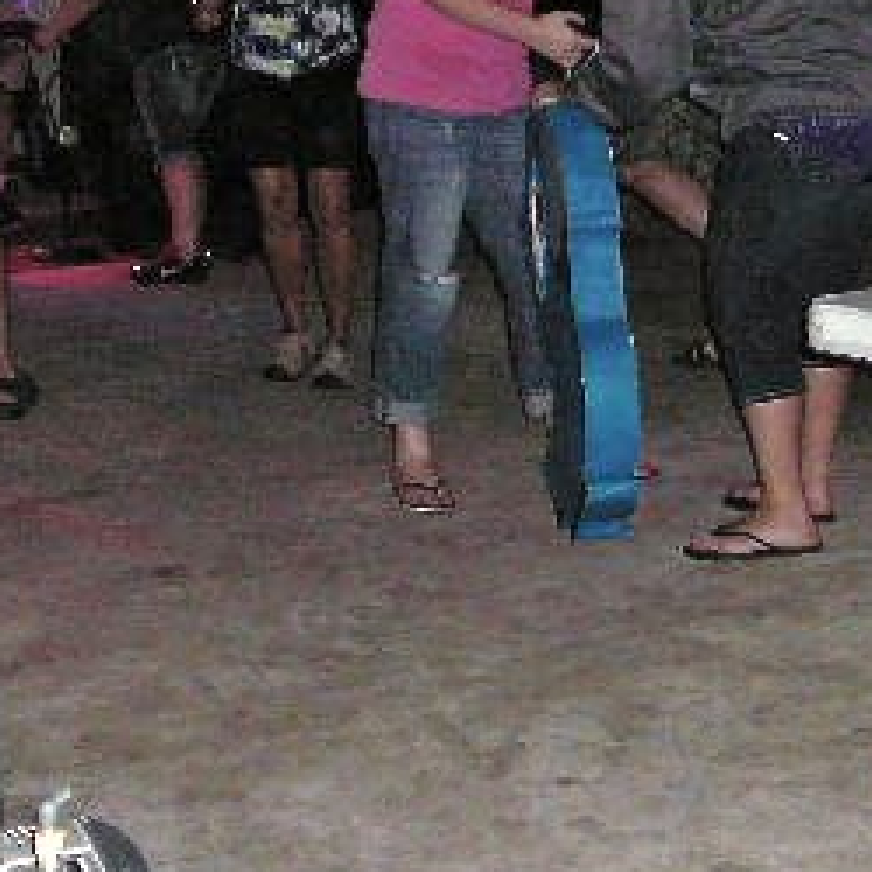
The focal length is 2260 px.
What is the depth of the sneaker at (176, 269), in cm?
741.7
